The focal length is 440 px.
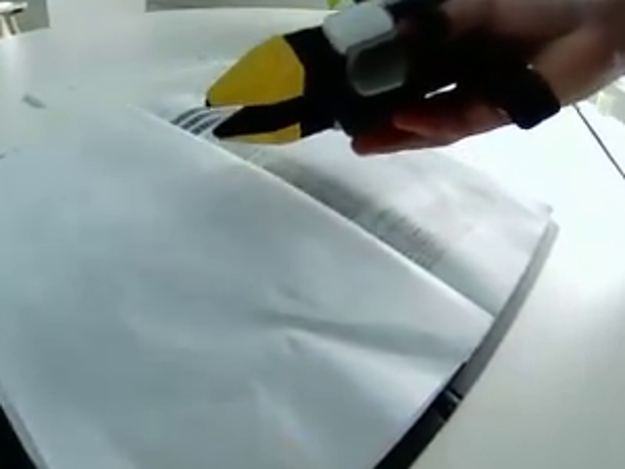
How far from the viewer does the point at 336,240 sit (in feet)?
0.73

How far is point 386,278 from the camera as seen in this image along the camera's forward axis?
0.684ft

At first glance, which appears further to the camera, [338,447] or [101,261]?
[101,261]

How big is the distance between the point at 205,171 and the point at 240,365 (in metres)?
0.14

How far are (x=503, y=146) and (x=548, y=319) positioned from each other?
303 millimetres

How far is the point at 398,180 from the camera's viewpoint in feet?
0.98

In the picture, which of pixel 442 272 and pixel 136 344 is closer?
pixel 136 344

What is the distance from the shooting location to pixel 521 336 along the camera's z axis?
0.691 feet

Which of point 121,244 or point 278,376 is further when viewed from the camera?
point 121,244

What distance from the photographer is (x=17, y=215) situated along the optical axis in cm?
20.3

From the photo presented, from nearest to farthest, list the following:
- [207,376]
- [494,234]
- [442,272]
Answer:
[207,376]
[442,272]
[494,234]

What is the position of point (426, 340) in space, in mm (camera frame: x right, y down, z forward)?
(50, 43, 181)

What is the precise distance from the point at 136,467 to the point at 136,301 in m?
0.07

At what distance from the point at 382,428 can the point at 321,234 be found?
0.11m

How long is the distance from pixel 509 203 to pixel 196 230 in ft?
0.76

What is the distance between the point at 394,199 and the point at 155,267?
0.15 metres

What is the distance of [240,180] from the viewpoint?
0.841 feet

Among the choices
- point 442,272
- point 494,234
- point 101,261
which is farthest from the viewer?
point 494,234

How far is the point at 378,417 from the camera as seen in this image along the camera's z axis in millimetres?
147

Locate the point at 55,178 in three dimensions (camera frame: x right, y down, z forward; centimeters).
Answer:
(-15.6, -4.0, 23.9)

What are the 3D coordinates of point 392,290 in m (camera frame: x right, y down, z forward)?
(0.038, 0.025, 0.201)

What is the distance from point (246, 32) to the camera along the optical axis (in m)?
0.80

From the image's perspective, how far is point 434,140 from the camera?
23.9cm
